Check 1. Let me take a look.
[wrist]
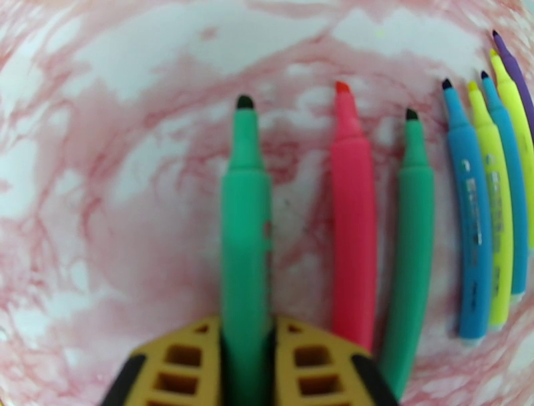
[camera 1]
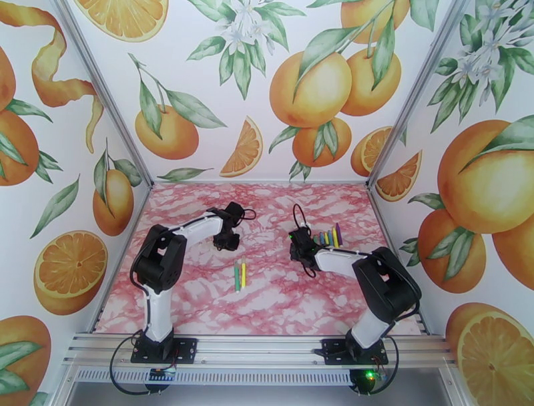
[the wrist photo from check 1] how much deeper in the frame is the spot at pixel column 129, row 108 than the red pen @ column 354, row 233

About 0.022 m.

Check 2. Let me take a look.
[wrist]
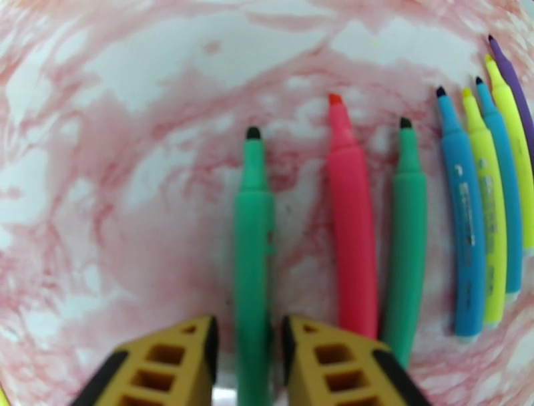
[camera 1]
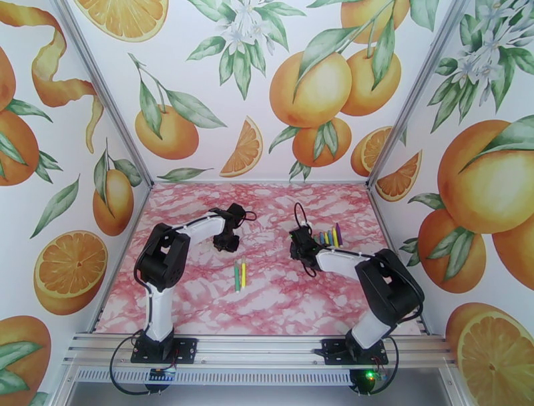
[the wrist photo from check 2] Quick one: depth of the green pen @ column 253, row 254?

About 0.094 m.

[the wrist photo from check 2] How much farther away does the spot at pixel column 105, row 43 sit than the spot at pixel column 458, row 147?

About 0.034 m.

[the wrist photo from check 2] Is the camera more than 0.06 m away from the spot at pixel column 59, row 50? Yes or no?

Yes.

